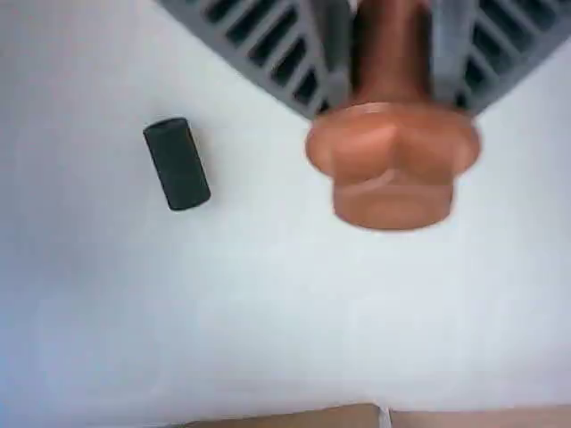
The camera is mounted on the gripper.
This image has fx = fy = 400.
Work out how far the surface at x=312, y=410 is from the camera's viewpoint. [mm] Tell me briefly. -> Approximately 315 mm.
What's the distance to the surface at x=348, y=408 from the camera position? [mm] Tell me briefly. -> Maybe 310 mm.
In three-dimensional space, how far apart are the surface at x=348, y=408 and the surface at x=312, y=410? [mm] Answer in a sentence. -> My estimate is 28 mm.
